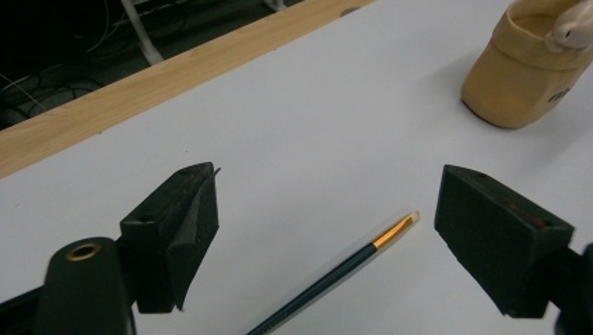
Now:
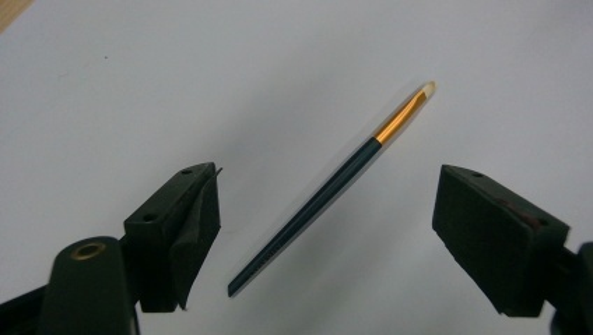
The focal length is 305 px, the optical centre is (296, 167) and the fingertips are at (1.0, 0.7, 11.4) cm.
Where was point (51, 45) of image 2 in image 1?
[150, 136]
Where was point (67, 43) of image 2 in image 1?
[162, 137]
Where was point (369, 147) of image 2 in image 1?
[367, 249]
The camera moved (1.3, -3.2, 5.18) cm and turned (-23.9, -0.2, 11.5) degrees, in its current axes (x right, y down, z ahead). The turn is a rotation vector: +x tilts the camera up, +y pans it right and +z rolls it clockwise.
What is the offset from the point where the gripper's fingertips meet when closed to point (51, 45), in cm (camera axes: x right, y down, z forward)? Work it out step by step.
In image 1: (150, 136)
Lens distortion: small
With the camera's turn undone = (150, 136) rotated by (23.9, 0.2, -11.5) degrees = (116, 30)
Disparity in x = 116 - 51 = 65 px
Pixels from centre = 116 - 296 = -180 px
Depth = (focal length × move right - pixels from centre × move ahead) / disparity = (305 × 1.3 - (-180) × 5.18) / 65 = (396.5 - (-932.4)) / 65 = 1328.9 / 65 = 20.4 cm
Right of the camera ≈ -16.6 cm
Down from the camera ≈ -8.4 cm
From the fingertips = (right, down, depth) - fingertips = (-16.6, -8.4, 20.4) - (1.0, 0.7, 11.4) = (-17.6, -9.1, 9.0) cm
Would the fingertips close on that exact spot? no
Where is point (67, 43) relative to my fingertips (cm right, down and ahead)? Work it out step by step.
In image 1: (162, 137)
Lens distortion: small
With the camera's turn undone = (162, 137) rotated by (23.9, 0.2, -11.5) degrees = (130, 29)
Disparity in x = 130 - 67 = 63 px
Pixels from centre = 130 - 296 = -166 px
Depth = (focal length × move right - pixels from centre × move ahead) / disparity = (305 × 1.3 - (-166) × 5.18) / 63 = (396.5 - (-859.88)) / 63 = 1256.38 / 63 = 19.9 cm
Right of the camera ≈ -15.1 cm
Down from the camera ≈ -8.3 cm
From the fingertips = (right, down, depth) - fingertips = (-15.1, -8.3, 19.9) - (1.0, 0.7, 11.4) = (-16.1, -9.0, 8.5) cm
Would the fingertips close on that exact spot? no
